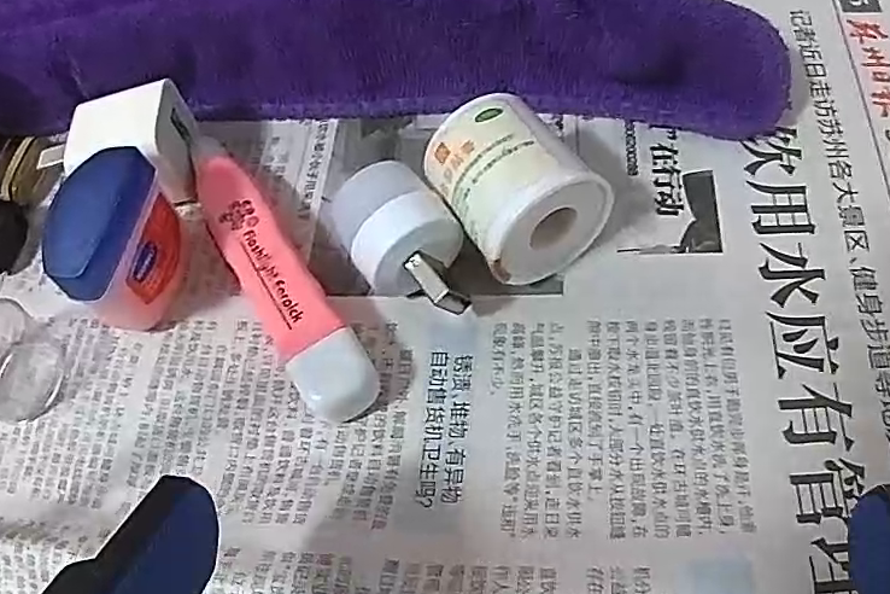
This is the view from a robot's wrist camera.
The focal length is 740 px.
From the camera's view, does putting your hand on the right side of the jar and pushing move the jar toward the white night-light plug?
no
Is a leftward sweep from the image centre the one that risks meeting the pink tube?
yes
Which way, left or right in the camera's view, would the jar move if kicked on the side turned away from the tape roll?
right
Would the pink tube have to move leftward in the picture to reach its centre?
no
